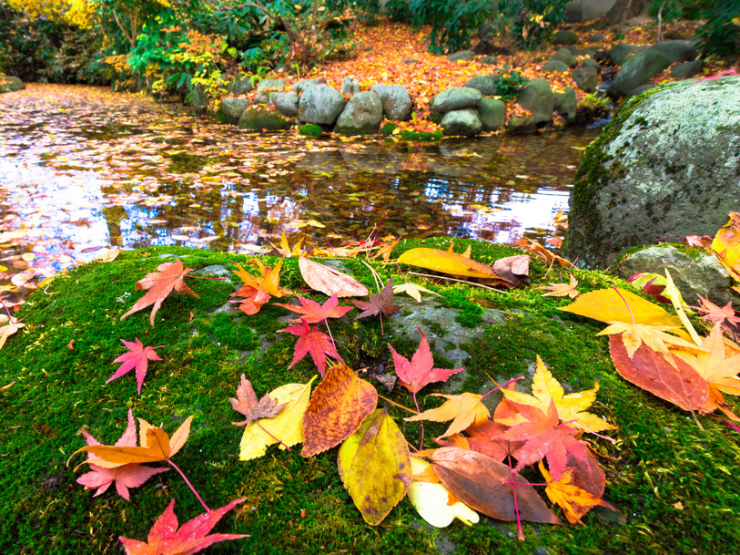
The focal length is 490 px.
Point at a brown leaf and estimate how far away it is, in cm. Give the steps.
Pixel: (489, 486)
Opposite edges: (432, 456), (559, 523)
Size in the image = √((559 - 432)² + (523 - 456)²) = 144 px
Real size ≈ 7.1 cm
Distance = focal length · real size / size in the image = 490 · 7.1 / 144 = 24.2 cm
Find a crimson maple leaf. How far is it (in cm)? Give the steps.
Pixel: (177, 538)
Opposite edges: (125, 552), (246, 498)
Size in the image = √((246 - 125)² + (552 - 498)²) = 133 px
Real size ≈ 6.1 cm
Distance = focal length · real size / size in the image = 490 · 6.1 / 133 = 22.5 cm
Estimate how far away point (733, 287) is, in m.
0.424
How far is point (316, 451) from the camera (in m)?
0.258
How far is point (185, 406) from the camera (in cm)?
29.6
